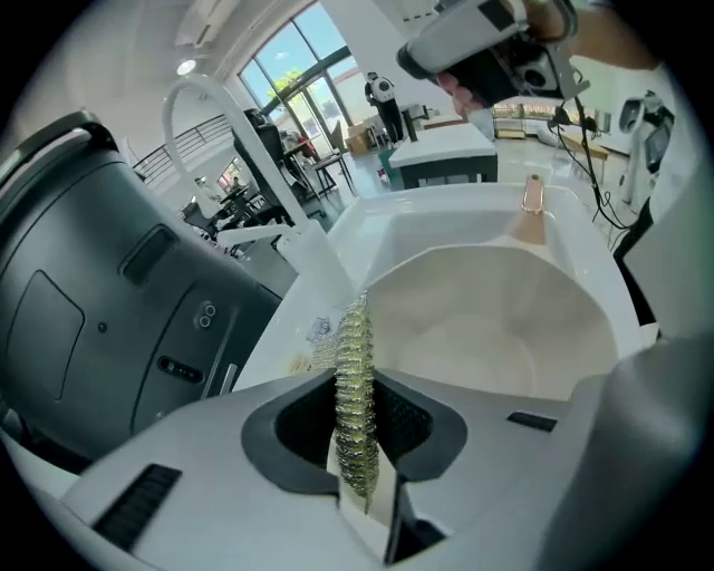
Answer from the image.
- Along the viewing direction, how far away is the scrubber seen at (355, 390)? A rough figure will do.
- Approximately 90 millimeters.
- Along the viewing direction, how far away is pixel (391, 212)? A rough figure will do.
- Approximately 332 millimeters.
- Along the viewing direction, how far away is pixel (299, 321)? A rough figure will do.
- Approximately 236 millimeters.
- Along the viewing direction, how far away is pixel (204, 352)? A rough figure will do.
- Approximately 245 millimeters.
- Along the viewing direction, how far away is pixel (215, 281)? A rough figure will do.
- Approximately 299 millimeters.
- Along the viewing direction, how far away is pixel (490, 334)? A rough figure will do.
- Approximately 192 millimeters.
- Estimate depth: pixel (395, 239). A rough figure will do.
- 304 millimeters, roughly.
